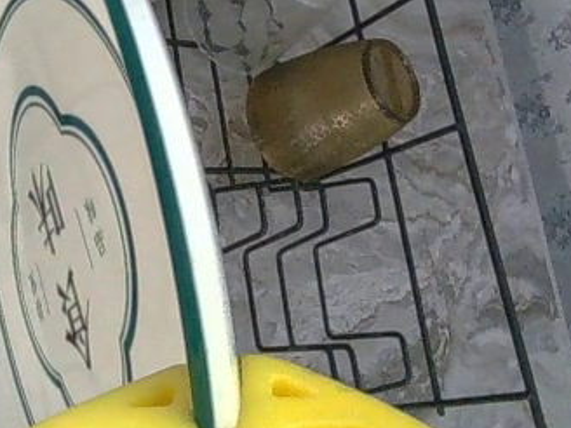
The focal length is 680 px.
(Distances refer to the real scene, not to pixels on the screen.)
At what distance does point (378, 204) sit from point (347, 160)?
8.8 centimetres

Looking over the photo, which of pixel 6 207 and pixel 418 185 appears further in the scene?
pixel 418 185

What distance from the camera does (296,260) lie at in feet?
1.436

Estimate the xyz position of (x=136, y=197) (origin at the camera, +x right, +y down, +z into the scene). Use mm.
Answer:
(-27, -3, 122)

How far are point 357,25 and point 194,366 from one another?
383mm

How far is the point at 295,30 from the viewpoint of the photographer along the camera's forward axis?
377 millimetres

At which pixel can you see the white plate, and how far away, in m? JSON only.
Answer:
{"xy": [51, 225], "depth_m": 0.161}

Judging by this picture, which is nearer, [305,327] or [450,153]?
[305,327]

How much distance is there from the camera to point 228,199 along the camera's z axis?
0.417m

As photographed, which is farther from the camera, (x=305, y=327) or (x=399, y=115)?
(x=305, y=327)

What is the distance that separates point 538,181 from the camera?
68.8cm

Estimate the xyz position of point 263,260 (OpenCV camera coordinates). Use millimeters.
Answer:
(-14, 28, 422)

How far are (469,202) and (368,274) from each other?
0.129 m

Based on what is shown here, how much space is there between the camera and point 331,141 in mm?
377

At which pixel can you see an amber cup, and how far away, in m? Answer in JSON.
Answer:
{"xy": [333, 107], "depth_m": 0.368}

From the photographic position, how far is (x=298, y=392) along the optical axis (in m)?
0.084

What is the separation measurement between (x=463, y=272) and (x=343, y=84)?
22.2cm

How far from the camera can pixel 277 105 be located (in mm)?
386

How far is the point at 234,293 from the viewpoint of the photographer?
1.327 feet
